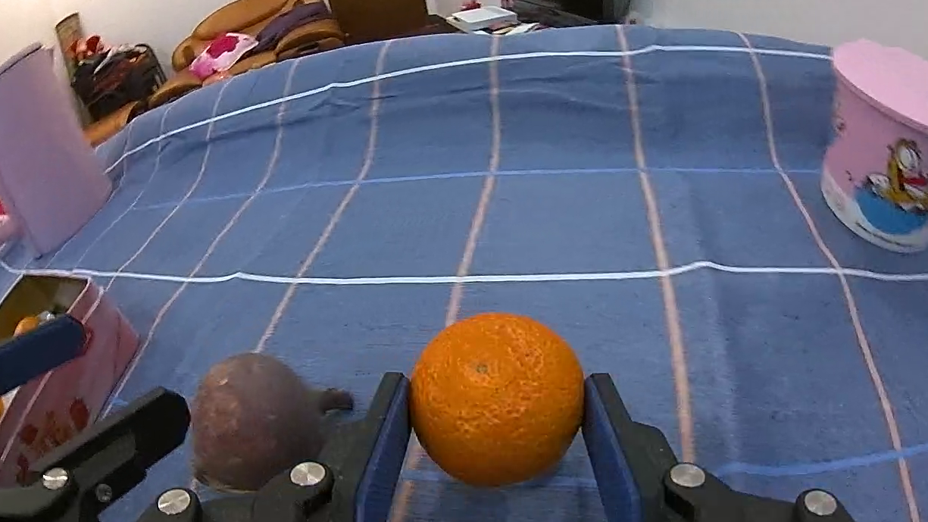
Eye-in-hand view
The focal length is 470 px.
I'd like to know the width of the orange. approx. 4.2 centimetres
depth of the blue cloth approx. 23.4 centimetres
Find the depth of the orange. approx. 10.2 centimetres
